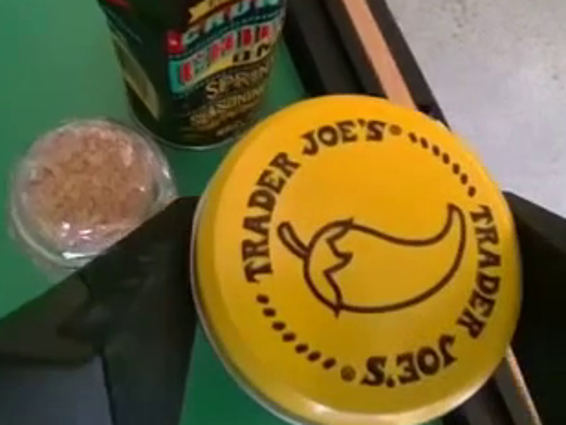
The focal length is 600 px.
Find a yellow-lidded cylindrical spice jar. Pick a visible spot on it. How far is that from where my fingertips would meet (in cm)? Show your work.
Where the fingertips would meet: pixel (337, 231), depth ≈ 10.9 cm
Yellow-lidded cylindrical spice jar: pixel (358, 257), depth ≈ 8.1 cm
Forward = object depth - fingertip depth = 8.1 - 10.9 = -2.8 cm
Right of the fingertips ≈ 0.0 cm
Down from the fingertips ≈ -0.1 cm
Total distance = √(forward² + right² + down²) = √((-2.8)² + 0.0² + (-0.1)²) = 2.8 cm
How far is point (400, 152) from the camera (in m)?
0.09
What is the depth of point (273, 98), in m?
0.21
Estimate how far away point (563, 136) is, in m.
1.16
